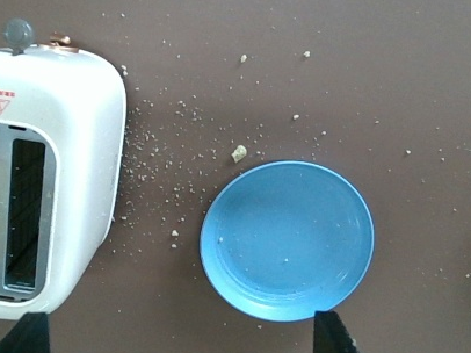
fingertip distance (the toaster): 8.8 in
